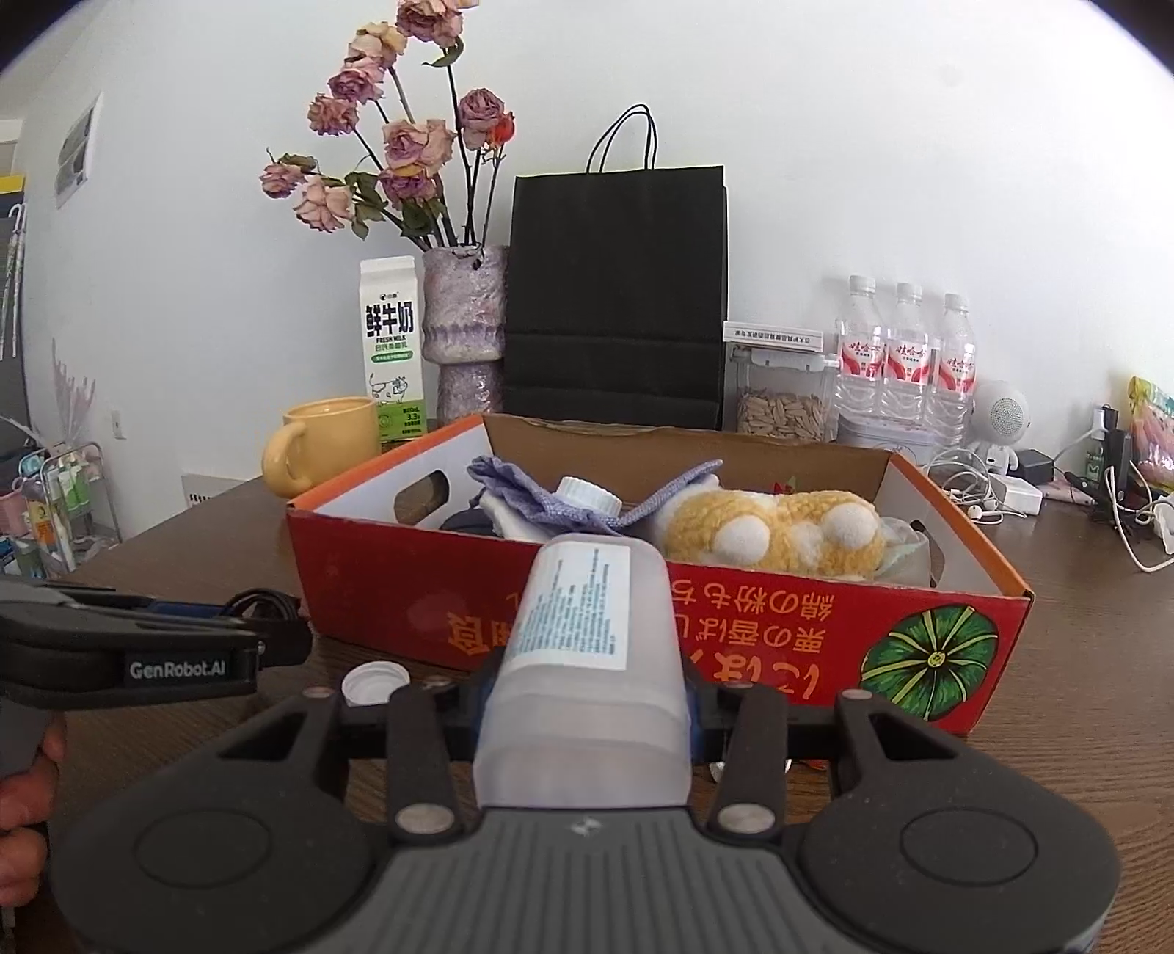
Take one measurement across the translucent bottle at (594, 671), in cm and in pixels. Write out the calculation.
Physical size ≈ 3.3 cm
Endpoints: (501, 670), (682, 672)
Apparent size = sqrt((682 - 501)^2 + (672 - 670)^2) = 181 px
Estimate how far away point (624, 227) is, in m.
0.54
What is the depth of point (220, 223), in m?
0.80
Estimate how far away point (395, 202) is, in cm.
59.4
